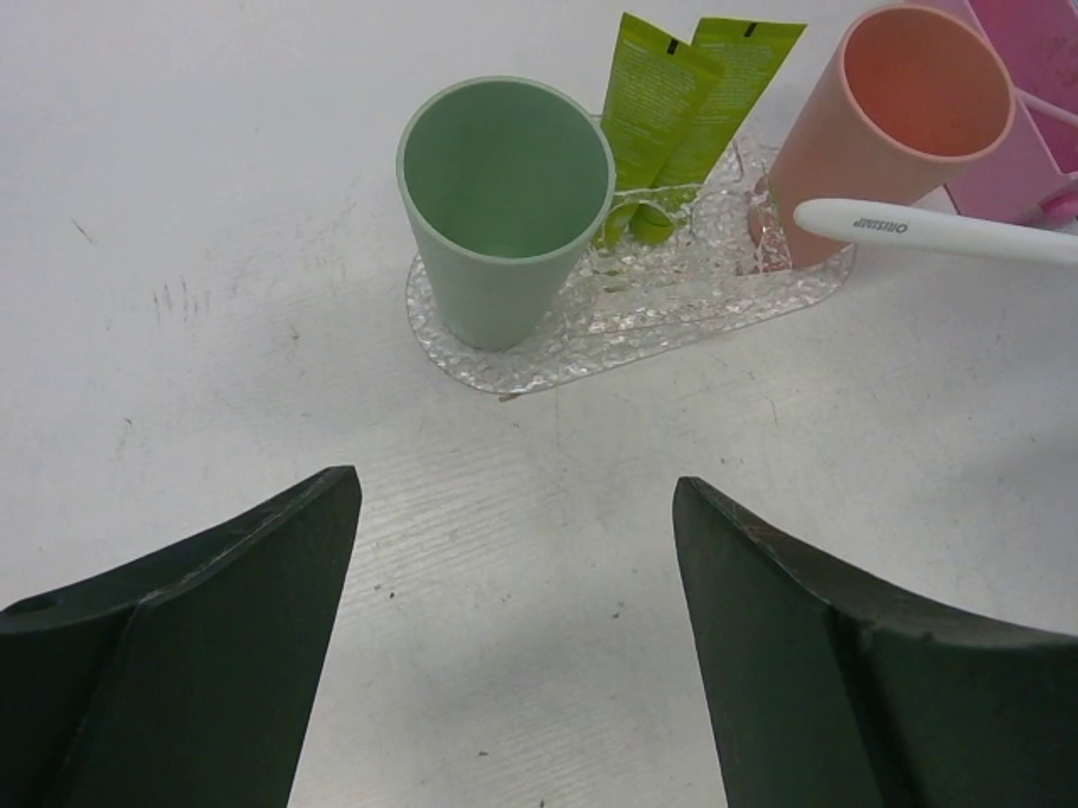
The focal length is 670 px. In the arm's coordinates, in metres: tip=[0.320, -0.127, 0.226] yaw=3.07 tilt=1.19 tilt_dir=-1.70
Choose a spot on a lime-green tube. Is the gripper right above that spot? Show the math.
Lime-green tube: at (750, 51)
Spot straight below the gripper: (476, 560)
Gap right in the image ≈ 0.102 m
Gap up in the image ≈ 0.199 m
Image right, in the arm's axes = (cos(yaw), sin(yaw)) = (cos(3.07), sin(3.07)) = (-0.997, 0.072)
Image up, in the arm's axes = (-sin(yaw), cos(yaw)) = (-0.072, -0.997)
Move = gap right * image right + gap up * image up = 0.102 * (-0.997, 0.072) + 0.199 * (-0.072, -0.997) = (-0.116, -0.191) m
Goal = tip + move = (0.320, -0.127) + (-0.116, -0.191) = (0.204, -0.318) m
Length of the move = sqrt((-0.116)^2 + (-0.191)^2) = 0.223 m
Lined up (within 0.02 m)? 0.223 >= 0.02, so no
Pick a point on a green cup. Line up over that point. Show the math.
Green cup: at (502, 160)
Spot straight below the gripper: (476, 560)
Gap right in the image ≈ 0.002 m
Gap up in the image ≈ 0.178 m
Image right, in the arm's axes = (cos(yaw), sin(yaw)) = (cos(3.07), sin(3.07)) = (-0.997, 0.072)
Image up, in the arm's axes = (-sin(yaw), cos(yaw)) = (-0.072, -0.997)
Move = gap right * image right + gap up * image up = 0.002 * (-0.997, 0.072) + 0.178 * (-0.072, -0.997) = (-0.015, -0.177) m
Goal = tip + move = (0.320, -0.127) + (-0.015, -0.177) = (0.305, -0.304) m
Length of the move = sqrt((-0.015)^2 + (-0.177)^2) = 0.178 m
Lined up before the move (within 0.02 m)? 0.178 >= 0.02, so no
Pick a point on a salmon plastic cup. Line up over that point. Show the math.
Salmon plastic cup: at (912, 101)
Spot straight below the gripper: (476, 560)
Gap right in the image ≈ 0.218 m
Gap up in the image ≈ 0.233 m
Image right, in the arm's axes = (cos(yaw), sin(yaw)) = (cos(3.07), sin(3.07)) = (-0.997, 0.072)
Image up, in the arm's axes = (-sin(yaw), cos(yaw)) = (-0.072, -0.997)
Move = gap right * image right + gap up * image up = 0.218 * (-0.997, 0.072) + 0.233 * (-0.072, -0.997) = (-0.234, -0.217) m
Goal = tip + move = (0.320, -0.127) + (-0.234, -0.217) = (0.086, -0.344) m
Length of the move = sqrt((-0.234)^2 + (-0.217)^2) = 0.319 m
Lined up before the move (within 0.02 m)? 0.319 >= 0.02, so no
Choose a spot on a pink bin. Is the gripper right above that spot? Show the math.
Pink bin: at (1023, 184)
Spot straight below the gripper: (476, 560)
Gap right in the image ≈ 0.320 m
Gap up in the image ≈ 0.222 m
Image right, in the arm's axes = (cos(yaw), sin(yaw)) = (cos(3.07), sin(3.07)) = (-0.997, 0.072)
Image up, in the arm's axes = (-sin(yaw), cos(yaw)) = (-0.072, -0.997)
Move = gap right * image right + gap up * image up = 0.320 * (-0.997, 0.072) + 0.222 * (-0.072, -0.997) = (-0.335, -0.198) m
Goal = tip + move = (0.320, -0.127) + (-0.335, -0.198) = (-0.015, -0.325) m
Length of the move = sqrt((-0.335)^2 + (-0.198)^2) = 0.389 m
Lined up (within 0.02 m)? 0.389 >= 0.02, so no
